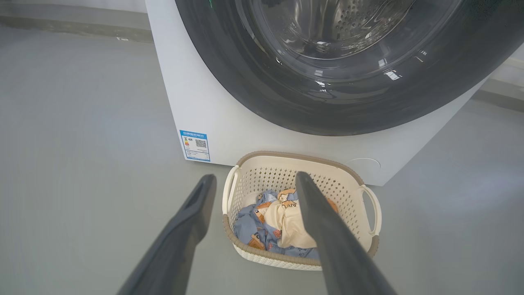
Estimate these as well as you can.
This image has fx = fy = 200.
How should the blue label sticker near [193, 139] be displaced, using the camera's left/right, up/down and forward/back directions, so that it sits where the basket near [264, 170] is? right by 16.9 centimeters / down by 7.4 centimeters / forward by 0.7 centimeters
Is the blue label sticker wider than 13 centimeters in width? nope
